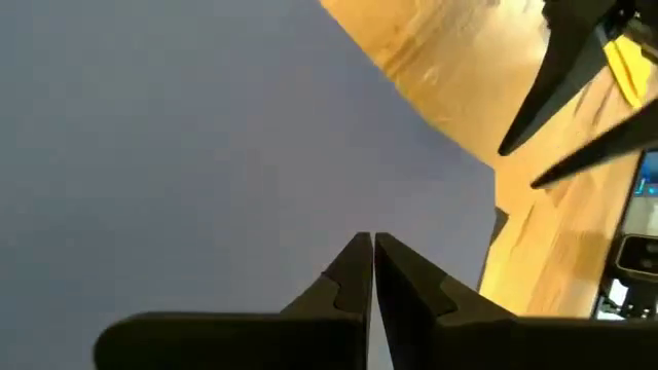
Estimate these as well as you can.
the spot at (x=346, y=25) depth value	18.9 centimetres
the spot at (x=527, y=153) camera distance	29.0 centimetres
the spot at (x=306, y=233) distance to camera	17.2 centimetres
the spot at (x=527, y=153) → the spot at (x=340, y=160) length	19.8 centimetres
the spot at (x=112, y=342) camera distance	3.5 centimetres
